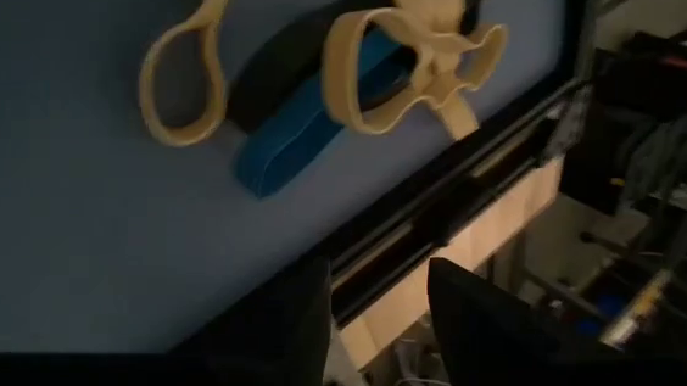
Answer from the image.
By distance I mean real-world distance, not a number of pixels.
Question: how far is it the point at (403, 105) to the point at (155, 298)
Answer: 163 mm.

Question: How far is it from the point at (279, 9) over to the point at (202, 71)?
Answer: 45 mm.

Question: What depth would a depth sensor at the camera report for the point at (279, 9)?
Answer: 179 mm.

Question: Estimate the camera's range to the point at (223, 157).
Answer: 195 mm.

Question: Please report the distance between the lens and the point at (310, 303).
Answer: 74 mm.

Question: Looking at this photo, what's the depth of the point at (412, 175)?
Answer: 291 mm.

